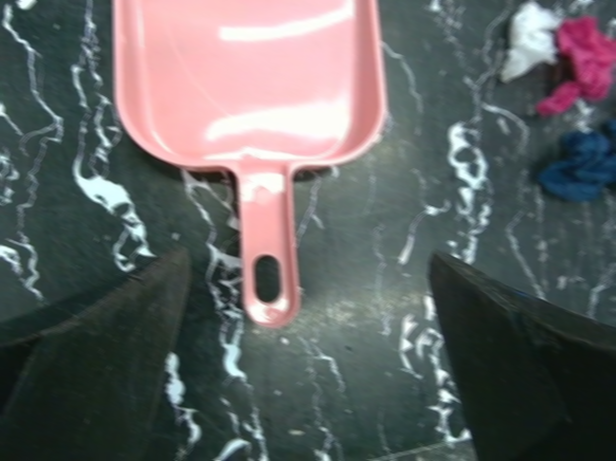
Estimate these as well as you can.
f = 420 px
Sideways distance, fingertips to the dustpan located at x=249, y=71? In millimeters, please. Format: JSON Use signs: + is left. {"left_mm": 36}
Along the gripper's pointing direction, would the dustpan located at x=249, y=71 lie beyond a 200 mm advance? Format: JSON {"answer": false}
